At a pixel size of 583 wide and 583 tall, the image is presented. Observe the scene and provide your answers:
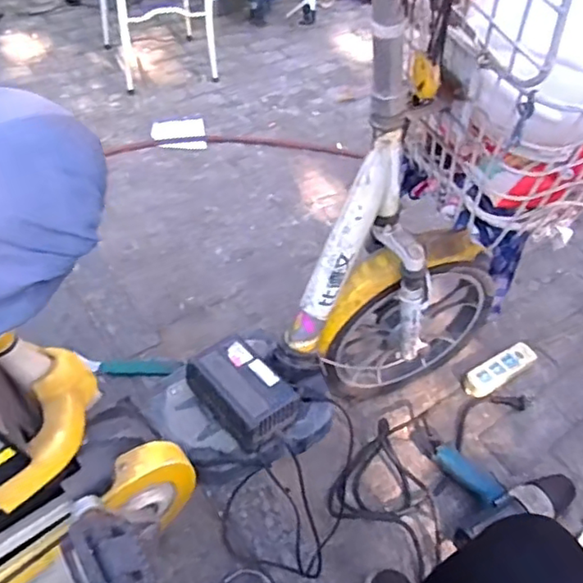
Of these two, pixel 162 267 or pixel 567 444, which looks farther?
pixel 162 267

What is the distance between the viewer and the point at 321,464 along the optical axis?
117.0cm

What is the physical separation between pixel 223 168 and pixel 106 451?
133.2 cm

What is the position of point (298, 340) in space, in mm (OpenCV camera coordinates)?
(12, 76, 936)

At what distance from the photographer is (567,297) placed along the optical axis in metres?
1.585

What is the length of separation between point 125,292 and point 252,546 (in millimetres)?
707

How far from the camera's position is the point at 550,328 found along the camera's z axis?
1.472 m

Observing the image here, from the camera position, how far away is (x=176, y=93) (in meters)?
2.240

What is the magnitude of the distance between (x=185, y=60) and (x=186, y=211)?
101.8 centimetres

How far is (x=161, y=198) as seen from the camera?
1807 millimetres

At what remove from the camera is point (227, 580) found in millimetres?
1006

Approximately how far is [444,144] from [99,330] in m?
0.914

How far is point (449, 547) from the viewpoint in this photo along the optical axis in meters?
1.075

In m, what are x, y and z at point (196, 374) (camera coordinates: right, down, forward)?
(-0.140, 0.122, 0.891)

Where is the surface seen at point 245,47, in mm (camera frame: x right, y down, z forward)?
(-199, -1058, 2559)

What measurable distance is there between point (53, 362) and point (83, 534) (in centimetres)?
17.4

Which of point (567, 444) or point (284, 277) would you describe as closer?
point (567, 444)

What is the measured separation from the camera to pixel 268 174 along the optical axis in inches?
73.76

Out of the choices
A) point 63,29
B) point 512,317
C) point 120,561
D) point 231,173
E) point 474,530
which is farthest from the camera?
point 63,29

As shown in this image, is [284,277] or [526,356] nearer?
[526,356]

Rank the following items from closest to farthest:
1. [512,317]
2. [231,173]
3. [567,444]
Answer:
1. [567,444]
2. [512,317]
3. [231,173]

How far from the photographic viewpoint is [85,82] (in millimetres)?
2279

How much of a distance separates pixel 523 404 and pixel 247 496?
2.079 feet
